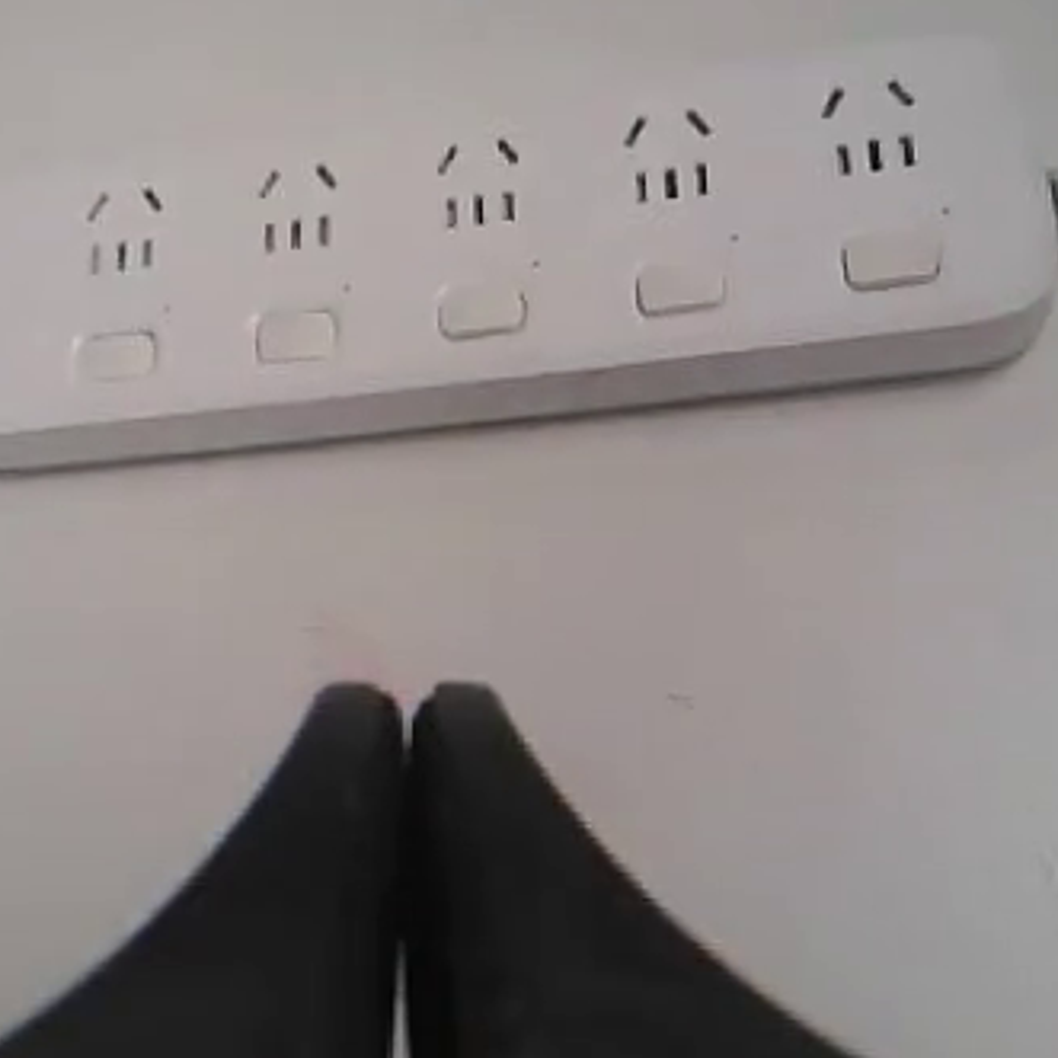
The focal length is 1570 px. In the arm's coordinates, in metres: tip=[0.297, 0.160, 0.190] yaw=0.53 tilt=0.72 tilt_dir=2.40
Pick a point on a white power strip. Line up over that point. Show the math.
White power strip: at (484, 282)
Spot straight below the gripper: (620, 940)
Offset right in the picture ≈ -0.022 m
Offset up in the picture ≈ 0.128 m
Picture right, in the arm's axes = (cos(yaw), sin(yaw)) = (cos(0.53), sin(0.53)) = (0.863, 0.506)
Picture up, in the arm's axes = (-sin(yaw), cos(yaw)) = (-0.506, 0.863)
Move = offset right × picture right + offset up × picture up = -0.022 × (0.863, 0.506) + 0.128 × (-0.506, 0.863) = (-0.084, 0.099) m
Target = tip + move = (0.297, 0.160) + (-0.084, 0.099) = (0.213, 0.259) m
Distance to move = √((-0.084)² + 0.099²) = 0.130 m
Lined up to begin with (within 0.02 m)? 0.130 ≥ 0.02, so no
